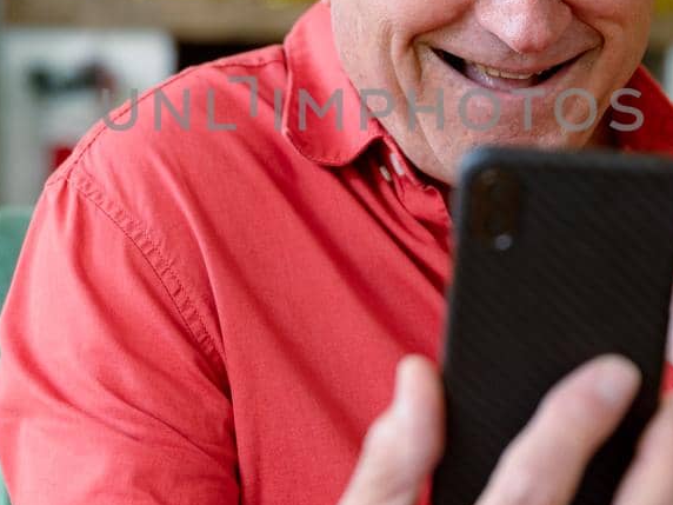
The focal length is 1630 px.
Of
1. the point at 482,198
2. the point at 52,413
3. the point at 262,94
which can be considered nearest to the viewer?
the point at 482,198

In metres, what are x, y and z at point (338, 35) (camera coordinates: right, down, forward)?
(0.00, -0.15, 1.08)

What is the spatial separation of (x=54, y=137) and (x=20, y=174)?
0.12 meters

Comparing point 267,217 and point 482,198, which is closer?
point 482,198

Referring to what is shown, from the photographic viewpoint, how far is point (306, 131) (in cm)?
108

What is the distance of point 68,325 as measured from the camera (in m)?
0.95

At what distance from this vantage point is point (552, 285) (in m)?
0.65

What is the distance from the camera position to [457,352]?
2.12 ft

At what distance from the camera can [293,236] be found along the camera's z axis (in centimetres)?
103

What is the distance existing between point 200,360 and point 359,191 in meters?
0.17

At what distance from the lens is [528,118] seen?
1.04m

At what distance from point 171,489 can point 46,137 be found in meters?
3.02

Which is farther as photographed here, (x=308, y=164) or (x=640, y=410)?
(x=308, y=164)

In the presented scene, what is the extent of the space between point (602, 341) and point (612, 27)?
413 mm

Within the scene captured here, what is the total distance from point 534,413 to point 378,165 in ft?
1.47

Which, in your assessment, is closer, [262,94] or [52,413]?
[52,413]

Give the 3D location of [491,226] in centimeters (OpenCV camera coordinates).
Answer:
(6, -1, 64)

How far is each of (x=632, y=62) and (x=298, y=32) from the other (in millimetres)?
251

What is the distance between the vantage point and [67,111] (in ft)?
12.6

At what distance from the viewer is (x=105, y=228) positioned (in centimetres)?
99

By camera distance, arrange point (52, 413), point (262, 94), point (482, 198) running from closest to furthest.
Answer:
point (482, 198)
point (52, 413)
point (262, 94)

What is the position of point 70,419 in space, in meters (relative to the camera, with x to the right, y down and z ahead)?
(-0.15, 0.09, 0.92)

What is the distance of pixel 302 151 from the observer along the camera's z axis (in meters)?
1.07
